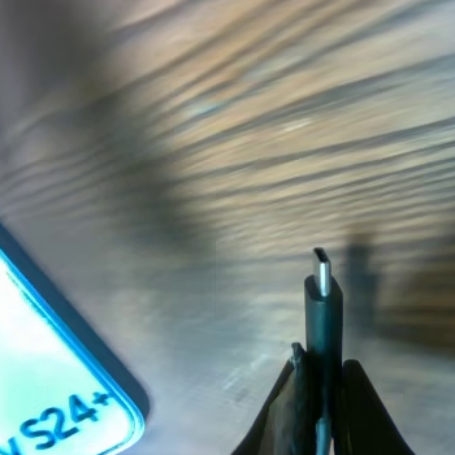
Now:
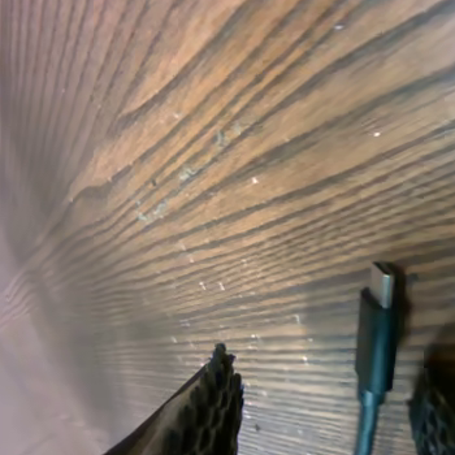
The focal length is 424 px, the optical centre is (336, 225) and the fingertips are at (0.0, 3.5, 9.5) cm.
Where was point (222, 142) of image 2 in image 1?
[254, 76]
